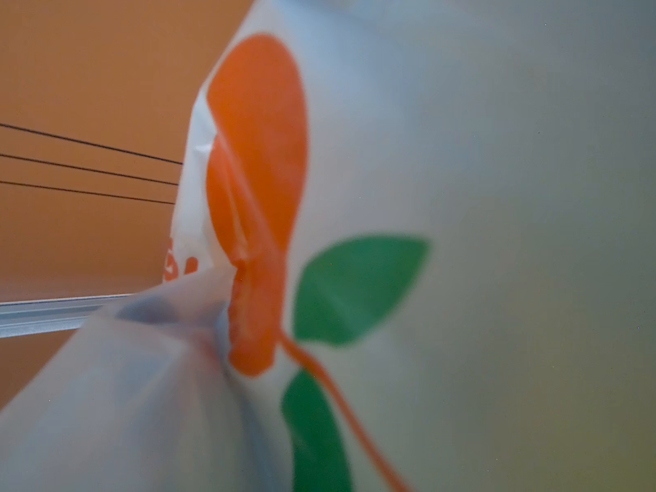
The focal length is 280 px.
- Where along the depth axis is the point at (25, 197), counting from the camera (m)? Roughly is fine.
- Approx. 0.25 metres.
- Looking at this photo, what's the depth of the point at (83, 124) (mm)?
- Approx. 211 millimetres.
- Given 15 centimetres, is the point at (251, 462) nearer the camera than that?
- Yes.
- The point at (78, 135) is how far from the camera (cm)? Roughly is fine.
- Approx. 22 centimetres.
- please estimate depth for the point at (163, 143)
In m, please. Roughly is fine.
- Approx. 0.26 metres.
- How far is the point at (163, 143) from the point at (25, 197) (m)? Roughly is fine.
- Approx. 0.15 metres.
